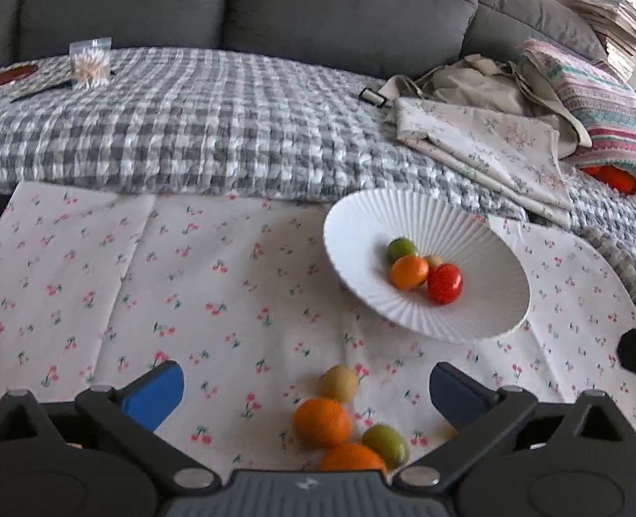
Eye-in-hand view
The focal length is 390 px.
How far back from the lens is the spot at (212, 20)? (Unit: centimeters) Round it.
Answer:
approx. 76 centimetres
The spot at (571, 484) nearer to the lens than the spot at (463, 136)?
Answer:
yes
Order the spot at (531, 92) and the spot at (114, 312) by distance to the camera: which is closest?
Answer:
the spot at (114, 312)
What is the distance between the camera and the spot at (140, 244)? (Unit: centimeters) Round it.
Answer:
approx. 35 centimetres
Quick one: depth of the spot at (94, 230)? (Unit: centimeters) Round it.
Answer:
approx. 35 centimetres
